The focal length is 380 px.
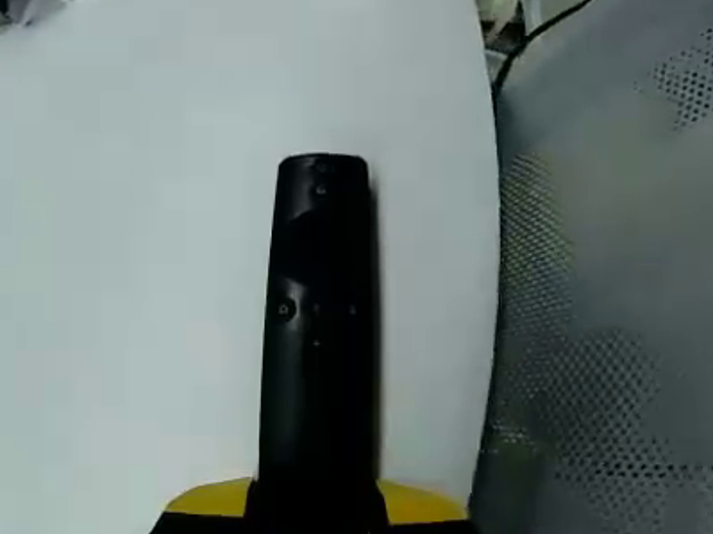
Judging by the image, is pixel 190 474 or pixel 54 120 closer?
pixel 190 474

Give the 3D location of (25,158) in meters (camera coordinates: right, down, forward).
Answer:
(-0.214, -0.078, 0.170)

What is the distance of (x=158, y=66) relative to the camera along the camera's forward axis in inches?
7.74

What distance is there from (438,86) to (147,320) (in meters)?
0.187

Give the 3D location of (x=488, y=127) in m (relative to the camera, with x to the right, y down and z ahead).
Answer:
(0.070, -0.073, 0.179)

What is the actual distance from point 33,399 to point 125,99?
0.180 metres

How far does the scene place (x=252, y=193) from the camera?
159mm

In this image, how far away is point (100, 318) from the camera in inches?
5.30

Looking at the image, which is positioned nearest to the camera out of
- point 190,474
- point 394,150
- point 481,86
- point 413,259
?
point 190,474

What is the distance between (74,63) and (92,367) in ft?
0.824

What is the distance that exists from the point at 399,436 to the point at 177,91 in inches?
8.31

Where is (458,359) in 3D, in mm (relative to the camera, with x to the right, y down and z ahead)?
(39, 34, 135)

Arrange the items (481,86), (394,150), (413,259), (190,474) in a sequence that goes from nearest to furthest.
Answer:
1. (190,474)
2. (413,259)
3. (394,150)
4. (481,86)

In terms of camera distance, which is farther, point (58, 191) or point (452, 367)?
point (58, 191)

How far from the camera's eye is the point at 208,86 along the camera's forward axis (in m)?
0.187

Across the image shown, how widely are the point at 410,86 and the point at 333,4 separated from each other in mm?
108

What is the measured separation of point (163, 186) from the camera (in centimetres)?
16.0

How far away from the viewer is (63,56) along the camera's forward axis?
8.39 inches

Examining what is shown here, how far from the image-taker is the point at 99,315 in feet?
0.444

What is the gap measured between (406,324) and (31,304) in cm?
17.9

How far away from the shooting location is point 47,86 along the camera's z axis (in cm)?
19.8

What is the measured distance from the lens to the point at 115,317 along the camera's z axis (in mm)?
135

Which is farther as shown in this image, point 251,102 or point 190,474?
point 251,102
